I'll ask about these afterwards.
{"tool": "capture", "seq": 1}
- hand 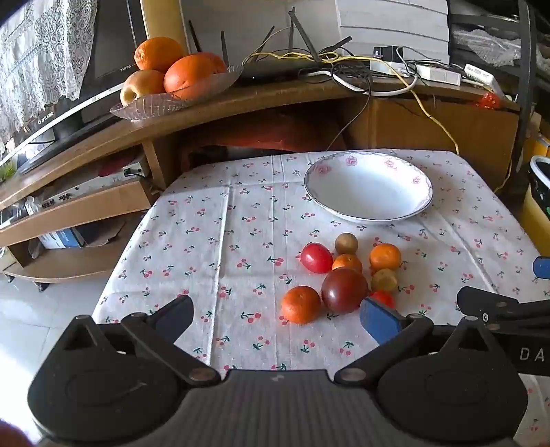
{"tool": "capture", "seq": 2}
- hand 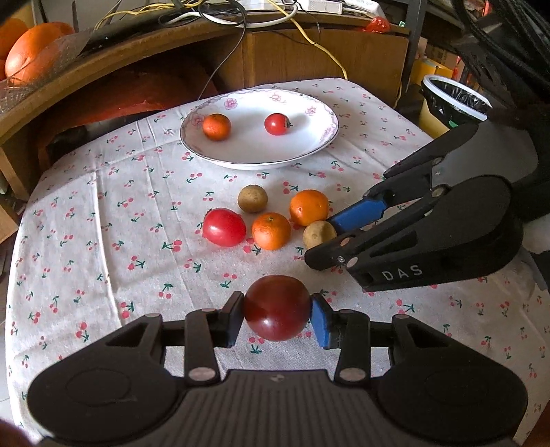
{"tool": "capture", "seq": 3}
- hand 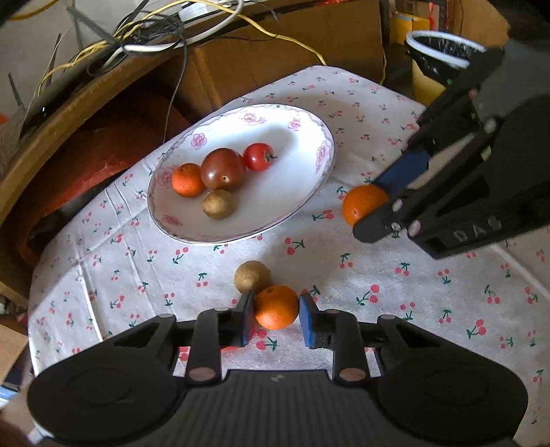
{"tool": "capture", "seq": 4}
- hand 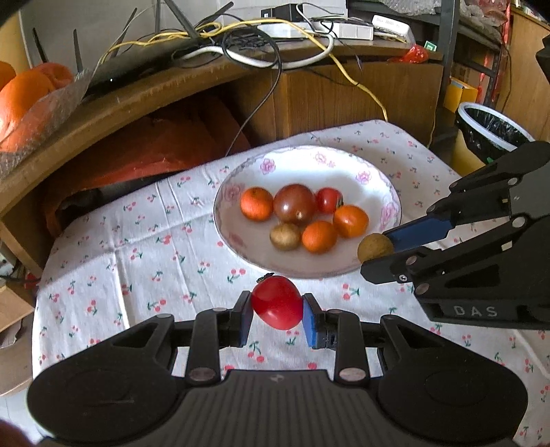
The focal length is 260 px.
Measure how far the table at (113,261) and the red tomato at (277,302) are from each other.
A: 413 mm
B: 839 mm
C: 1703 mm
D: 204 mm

D: 204 mm

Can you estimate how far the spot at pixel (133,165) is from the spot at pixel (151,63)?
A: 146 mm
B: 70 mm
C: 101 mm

A: 146 mm

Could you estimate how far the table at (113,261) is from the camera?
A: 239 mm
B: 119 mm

A: 239 mm

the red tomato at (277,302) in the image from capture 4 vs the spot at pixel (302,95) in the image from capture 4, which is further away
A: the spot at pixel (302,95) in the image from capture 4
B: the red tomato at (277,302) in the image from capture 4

A: the spot at pixel (302,95) in the image from capture 4

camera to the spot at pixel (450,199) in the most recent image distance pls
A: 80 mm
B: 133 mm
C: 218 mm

B: 133 mm

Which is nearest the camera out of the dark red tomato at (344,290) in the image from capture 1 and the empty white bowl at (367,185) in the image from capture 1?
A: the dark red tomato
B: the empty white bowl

A: the dark red tomato

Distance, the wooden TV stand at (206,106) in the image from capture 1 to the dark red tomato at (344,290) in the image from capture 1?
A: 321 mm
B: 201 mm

A: 321 mm

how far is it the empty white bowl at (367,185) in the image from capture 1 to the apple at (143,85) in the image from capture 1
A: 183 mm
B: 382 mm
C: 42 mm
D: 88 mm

B: 382 mm

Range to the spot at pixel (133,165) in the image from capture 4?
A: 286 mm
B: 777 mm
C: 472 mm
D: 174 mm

A: 286 mm

